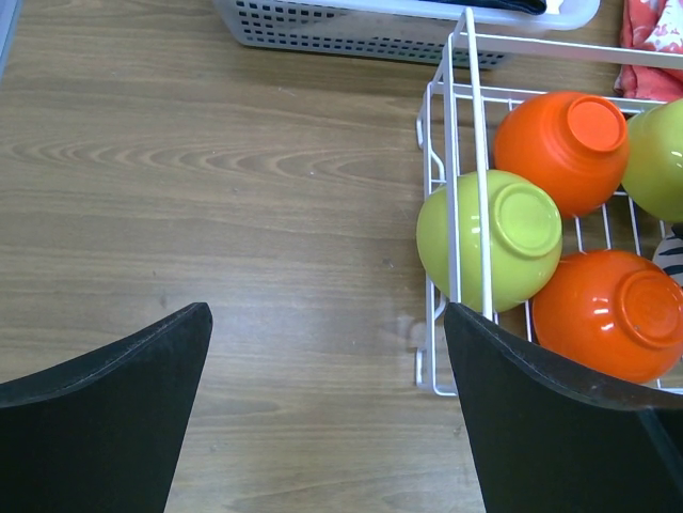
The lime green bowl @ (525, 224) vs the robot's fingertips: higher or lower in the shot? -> higher
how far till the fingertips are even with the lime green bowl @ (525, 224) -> 11.5 centimeters
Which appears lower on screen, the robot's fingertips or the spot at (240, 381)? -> the spot at (240, 381)
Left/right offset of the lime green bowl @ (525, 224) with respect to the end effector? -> right 12.7 centimeters
